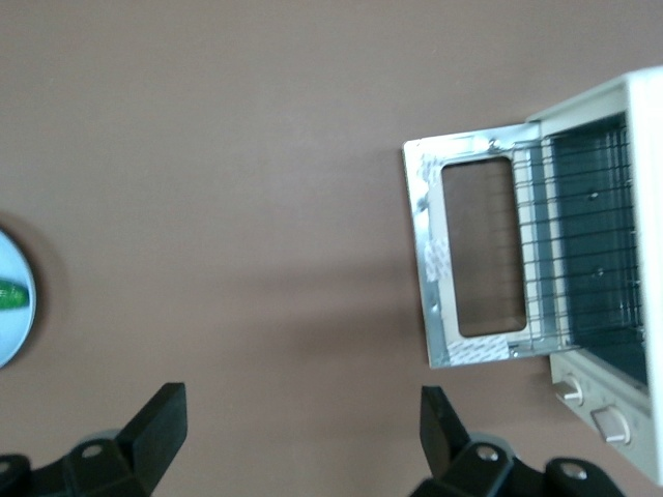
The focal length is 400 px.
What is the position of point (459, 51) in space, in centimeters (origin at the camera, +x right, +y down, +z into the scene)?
(15.6, -25.1, 50.2)

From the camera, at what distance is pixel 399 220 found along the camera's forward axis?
0.527m

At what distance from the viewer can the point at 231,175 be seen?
0.517m

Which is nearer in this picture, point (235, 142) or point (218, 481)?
point (235, 142)

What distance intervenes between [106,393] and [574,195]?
67.1 centimetres

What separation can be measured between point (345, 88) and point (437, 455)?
18.59 inches

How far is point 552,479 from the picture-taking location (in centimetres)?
8.9

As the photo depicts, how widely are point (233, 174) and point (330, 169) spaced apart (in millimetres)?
126

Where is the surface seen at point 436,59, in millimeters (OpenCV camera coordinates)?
(127, -241, 503)

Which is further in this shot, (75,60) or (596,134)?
(75,60)

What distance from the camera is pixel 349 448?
1.847ft

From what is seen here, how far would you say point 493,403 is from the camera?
0.559m

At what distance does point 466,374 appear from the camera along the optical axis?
55.3 cm

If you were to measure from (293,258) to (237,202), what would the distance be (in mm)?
103

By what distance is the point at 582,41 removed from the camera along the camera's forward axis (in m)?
0.502

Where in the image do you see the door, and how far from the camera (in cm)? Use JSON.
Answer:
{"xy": [467, 261], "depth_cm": 53.5}

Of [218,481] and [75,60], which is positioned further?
[218,481]

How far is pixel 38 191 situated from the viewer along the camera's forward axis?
20.35 inches
